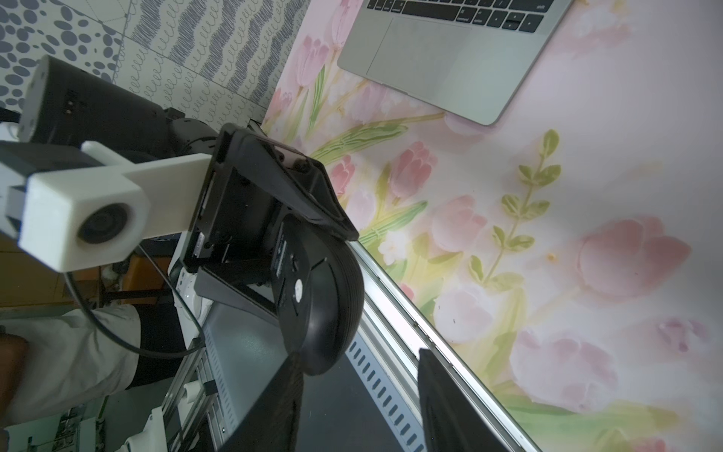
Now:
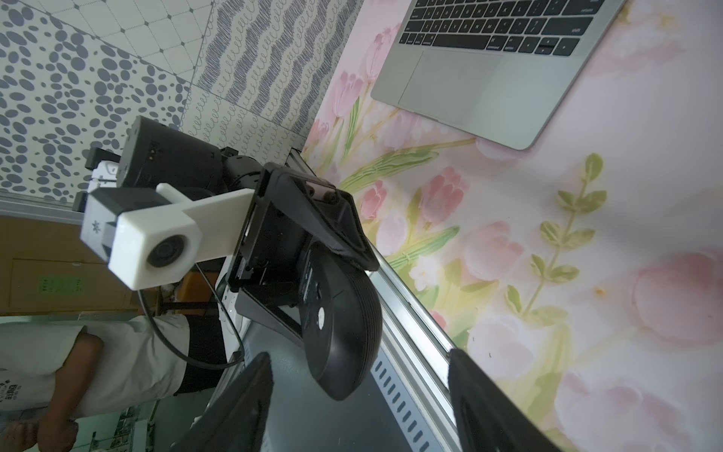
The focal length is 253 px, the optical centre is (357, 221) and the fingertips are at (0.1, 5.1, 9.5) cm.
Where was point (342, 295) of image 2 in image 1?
[322, 265]
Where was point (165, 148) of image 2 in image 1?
[88, 101]
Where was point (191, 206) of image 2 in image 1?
[133, 170]
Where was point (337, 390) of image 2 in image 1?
[315, 364]
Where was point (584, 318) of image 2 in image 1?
[537, 282]
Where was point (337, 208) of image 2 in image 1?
[309, 177]
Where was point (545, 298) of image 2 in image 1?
[504, 265]
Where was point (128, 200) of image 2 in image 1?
[41, 159]
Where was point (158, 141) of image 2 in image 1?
[78, 91]
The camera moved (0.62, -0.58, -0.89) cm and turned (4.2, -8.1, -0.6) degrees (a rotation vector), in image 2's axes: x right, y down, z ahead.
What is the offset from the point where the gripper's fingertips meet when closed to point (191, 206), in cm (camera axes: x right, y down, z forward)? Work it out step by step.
Match in image 1: (133, 170)
Lens distortion: small, but non-square pixels can throw off triangulation
Estimated depth ≈ 14.6 cm
Right of the camera ≈ -9.6 cm
Down from the camera ≈ -0.7 cm
Offset = (right, down, depth) − fingertips = (-9.6, -0.7, 14.6) − (0.1, 5.1, 9.5) = (-9.7, -5.8, 5.1) cm
If I closed now, would that point be between the fingertips? no
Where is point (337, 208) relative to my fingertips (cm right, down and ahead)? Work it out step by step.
Match in image 1: (309, 177)
Lens distortion: small, but non-square pixels can throw off triangulation
Estimated depth ≈ 19.6 cm
Right of the camera = (x − centre x) × depth ÷ focal length = (337 − 357) × 19.6 ÷ 253 = -1.5 cm
Down from the camera = (y − centre y) × depth ÷ focal length = (208 − 221) × 19.6 ÷ 253 = -1.0 cm
Offset = (right, down, depth) − fingertips = (-1.5, -1.0, 19.6) − (0.1, 5.1, 9.5) = (-1.6, -6.1, 10.1) cm
If I closed now, would that point be between the fingertips? no
